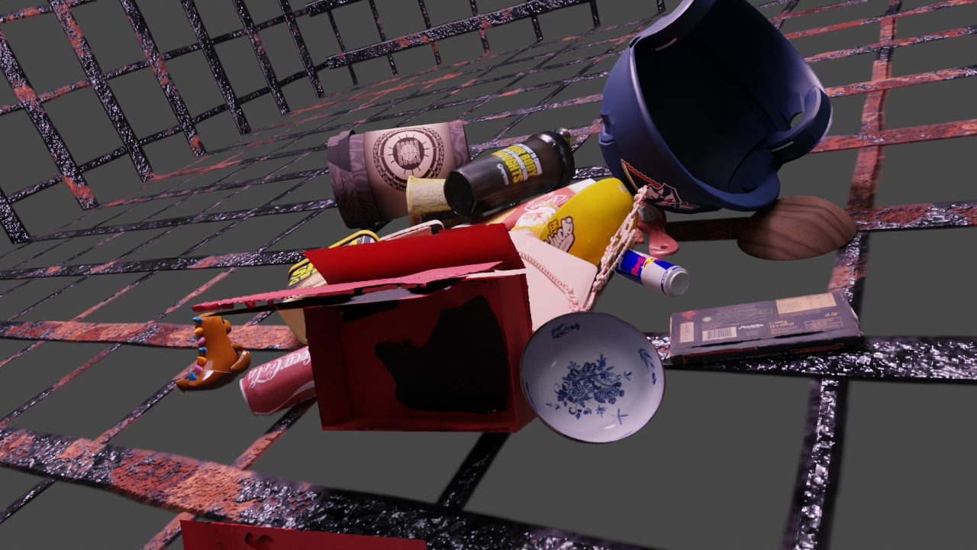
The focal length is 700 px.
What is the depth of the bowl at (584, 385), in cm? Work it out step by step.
Edges: (520, 377), (665, 377)
Physical span ≈ 11.8 cm
Apparent span = 665 − 520 = 145 px
Distance from the camera = focal length × physical span / apparent span = 700 × 11.8 / 145 = 57.0 cm
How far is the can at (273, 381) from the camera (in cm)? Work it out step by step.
Edges: (243, 397), (312, 368)
Physical span ≈ 7.9 cm
Apparent span = √((312 − 243)² + (397 − 368)²) = 75 px
Distance from the camera = focal length × physical span / apparent span = 700 × 7.9 / 75 = 73.7 cm
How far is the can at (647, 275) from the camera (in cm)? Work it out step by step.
Edges: (619, 261), (689, 286)
Physical span ≈ 7.8 cm
Apparent span = √((689 − 619)² + (286 − 261)²) = 74 px
Distance from the camera = focal length × physical span / apparent span = 700 × 7.8 / 74 = 73.8 cm
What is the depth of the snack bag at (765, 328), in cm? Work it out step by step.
Edges: (669, 340), (857, 316)
Physical span ≈ 16.6 cm
Apparent span = √((857 − 669)² + (340 − 316)²) = 190 px
Distance from the camera = focal length × physical span / apparent span = 700 × 16.6 / 190 = 61.2 cm
